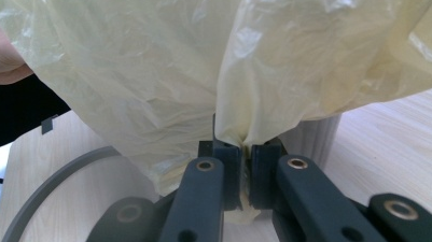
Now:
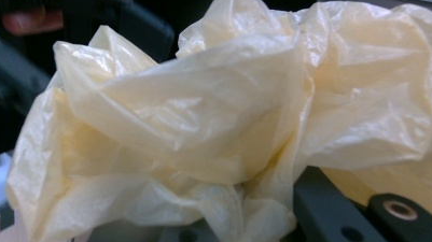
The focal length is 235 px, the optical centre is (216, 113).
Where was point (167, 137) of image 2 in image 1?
out of view
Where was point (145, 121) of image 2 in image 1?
out of view
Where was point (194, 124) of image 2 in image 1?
out of view
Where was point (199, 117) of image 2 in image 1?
out of view
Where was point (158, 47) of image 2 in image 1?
out of view
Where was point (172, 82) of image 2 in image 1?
out of view
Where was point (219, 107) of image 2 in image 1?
out of view
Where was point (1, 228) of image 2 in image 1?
[43, 133]
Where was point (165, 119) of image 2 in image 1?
out of view
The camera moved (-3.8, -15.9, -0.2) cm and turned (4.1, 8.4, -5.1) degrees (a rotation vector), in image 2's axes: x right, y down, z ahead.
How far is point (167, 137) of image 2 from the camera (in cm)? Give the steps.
Match in image 1: out of view, so can't triangulate
Depth ≈ 6.9 cm
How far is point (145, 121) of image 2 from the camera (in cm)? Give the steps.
Match in image 1: out of view, so can't triangulate
Depth ≈ 6.9 cm
